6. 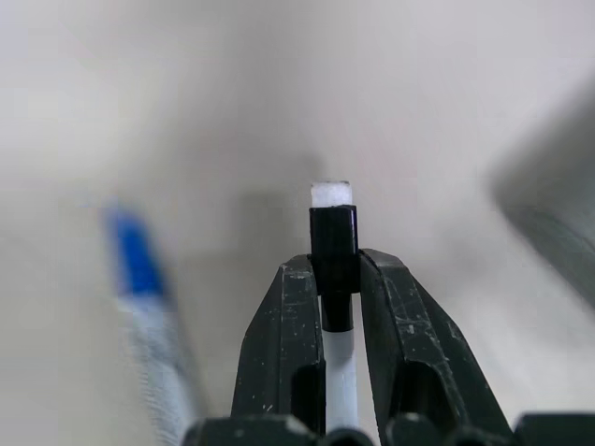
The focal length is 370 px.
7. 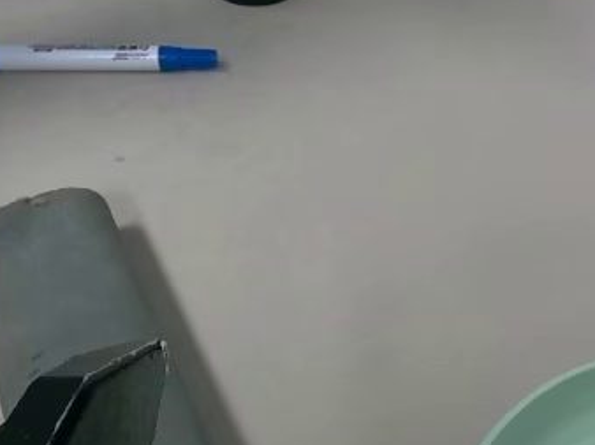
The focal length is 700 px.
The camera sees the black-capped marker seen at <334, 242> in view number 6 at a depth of 0.098 m.
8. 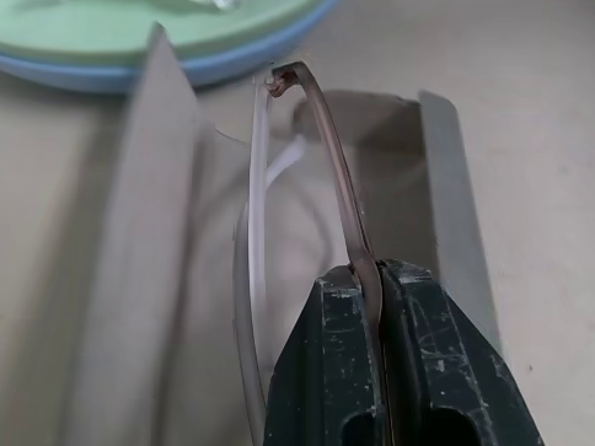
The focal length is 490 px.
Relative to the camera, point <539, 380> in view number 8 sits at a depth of 0.141 m.
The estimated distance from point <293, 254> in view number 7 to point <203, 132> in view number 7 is 0.088 m.
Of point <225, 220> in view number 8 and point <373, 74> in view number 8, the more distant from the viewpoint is point <373, 74> in view number 8.
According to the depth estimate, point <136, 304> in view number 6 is 0.114 m from the camera.
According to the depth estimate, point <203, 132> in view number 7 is 0.345 m from the camera.
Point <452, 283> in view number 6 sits 0.120 m from the camera.
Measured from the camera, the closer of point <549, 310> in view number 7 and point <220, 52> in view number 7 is point <549, 310> in view number 7.
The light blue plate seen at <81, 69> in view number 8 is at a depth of 0.169 m.
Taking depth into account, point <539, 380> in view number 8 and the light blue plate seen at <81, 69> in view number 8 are 0.180 m apart.
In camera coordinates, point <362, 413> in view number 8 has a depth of 0.060 m.
